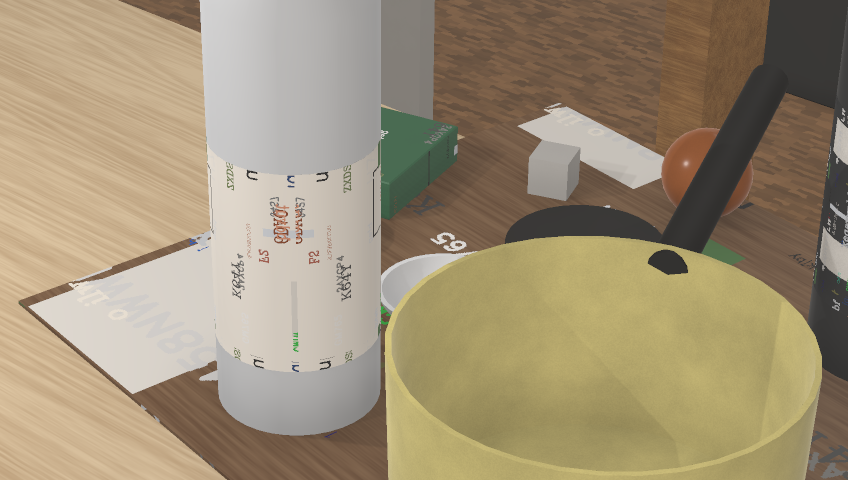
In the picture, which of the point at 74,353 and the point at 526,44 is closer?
the point at 74,353

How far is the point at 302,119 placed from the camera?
3.162ft

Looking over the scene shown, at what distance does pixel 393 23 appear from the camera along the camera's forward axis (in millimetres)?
2790

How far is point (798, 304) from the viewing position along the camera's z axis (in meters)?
1.18

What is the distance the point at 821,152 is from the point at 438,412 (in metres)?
2.47

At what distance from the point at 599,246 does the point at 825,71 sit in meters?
2.59

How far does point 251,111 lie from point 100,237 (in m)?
0.30

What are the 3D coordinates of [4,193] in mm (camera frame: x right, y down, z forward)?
(-267, -30, 1283)

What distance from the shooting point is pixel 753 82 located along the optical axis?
1.11m

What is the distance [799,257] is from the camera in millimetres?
1221

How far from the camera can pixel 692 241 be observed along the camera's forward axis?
3.311ft

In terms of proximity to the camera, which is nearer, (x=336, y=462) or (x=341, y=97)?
(x=341, y=97)

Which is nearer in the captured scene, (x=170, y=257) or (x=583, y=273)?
(x=583, y=273)

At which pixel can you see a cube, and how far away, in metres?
[553,170], 1.272 metres

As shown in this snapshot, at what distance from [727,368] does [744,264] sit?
0.22 m

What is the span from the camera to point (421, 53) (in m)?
2.78

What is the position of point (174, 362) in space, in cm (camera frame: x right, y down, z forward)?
(-13.8, 6.8, 111.4)

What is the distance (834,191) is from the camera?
107.2 cm
